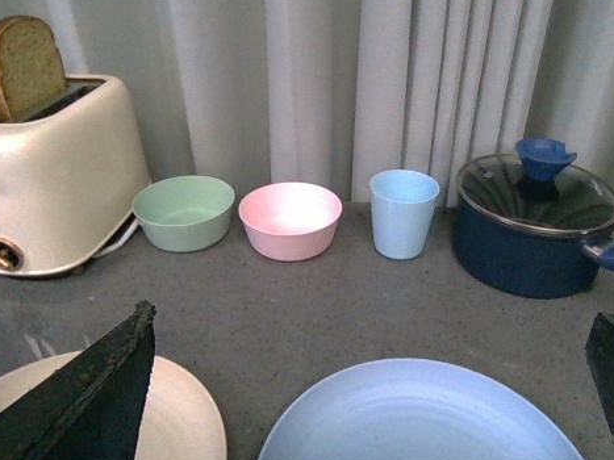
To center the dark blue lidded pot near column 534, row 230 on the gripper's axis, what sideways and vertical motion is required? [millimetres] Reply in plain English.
Move 187 millimetres to the right and 190 millimetres down.
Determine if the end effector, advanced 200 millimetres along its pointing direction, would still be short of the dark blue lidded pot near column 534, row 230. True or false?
true
